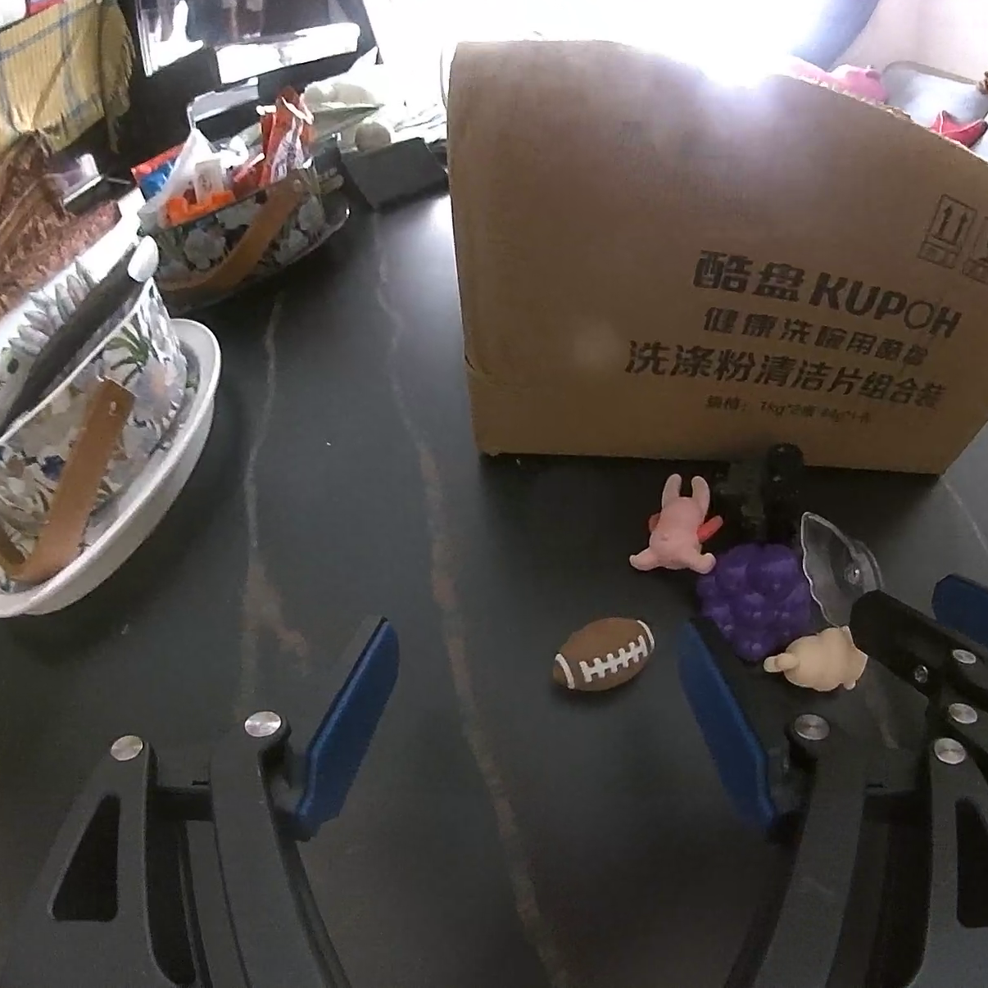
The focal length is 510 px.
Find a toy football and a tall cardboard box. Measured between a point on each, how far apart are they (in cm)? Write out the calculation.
Toy football: pixel (605, 654), depth ≈ 13.6 cm
Tall cardboard box: pixel (709, 251), depth ≈ 12.2 cm
Gap across the image ≈ 11.5 cm
Depth gap = 13.6 - 12.2 = 1.4 cm
Straight-line distance = √(gap across the image² + depth gap²) = √(11.5² + 1.4²) = 11.6 cm
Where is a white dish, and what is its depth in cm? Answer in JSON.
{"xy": [152, 448], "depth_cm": 18.9}
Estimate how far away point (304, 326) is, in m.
0.270
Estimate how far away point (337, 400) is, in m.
0.227
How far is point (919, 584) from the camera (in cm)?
16.4
